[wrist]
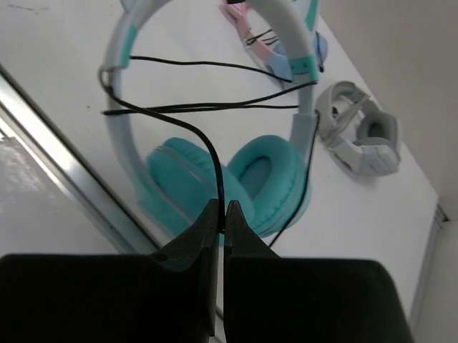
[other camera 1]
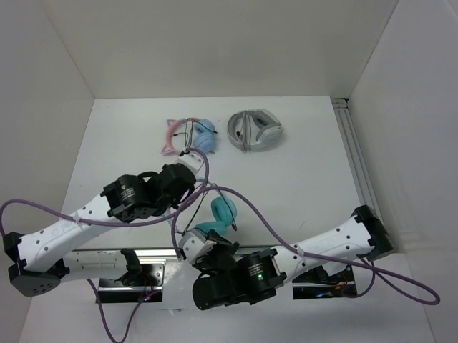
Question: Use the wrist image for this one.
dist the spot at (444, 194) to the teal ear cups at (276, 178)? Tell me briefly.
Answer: Roughly 34 inches.

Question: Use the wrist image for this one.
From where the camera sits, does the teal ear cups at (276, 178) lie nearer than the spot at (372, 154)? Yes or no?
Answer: Yes

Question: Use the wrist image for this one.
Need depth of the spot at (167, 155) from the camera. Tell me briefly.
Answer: About 7 inches from the camera.

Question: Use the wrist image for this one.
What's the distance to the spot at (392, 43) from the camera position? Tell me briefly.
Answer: I'd estimate 27 inches.

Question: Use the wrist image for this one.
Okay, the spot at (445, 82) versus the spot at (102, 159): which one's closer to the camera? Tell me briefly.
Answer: That would be the spot at (102, 159).

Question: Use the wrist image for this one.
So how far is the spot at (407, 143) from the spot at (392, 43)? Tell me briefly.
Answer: roughly 11 inches

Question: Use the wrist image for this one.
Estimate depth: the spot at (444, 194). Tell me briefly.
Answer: Estimated at 32 inches.

